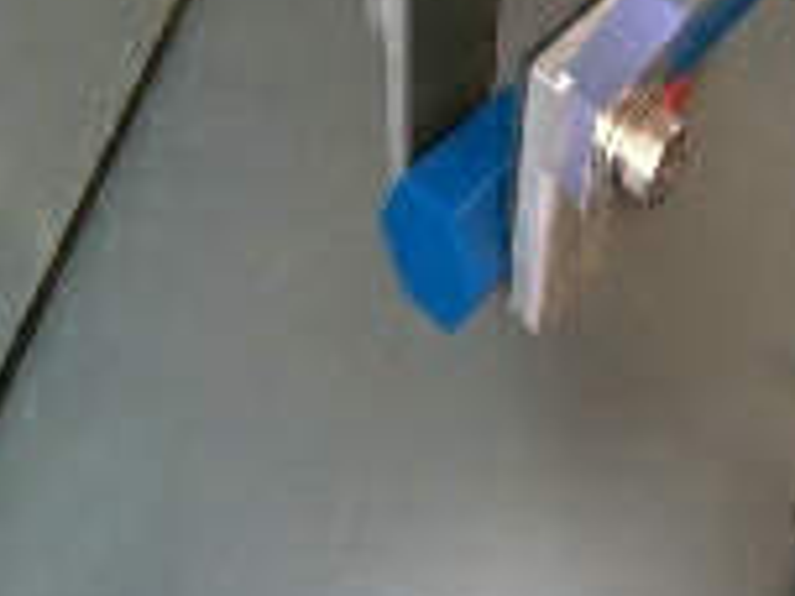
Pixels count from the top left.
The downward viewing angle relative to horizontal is 58 deg.
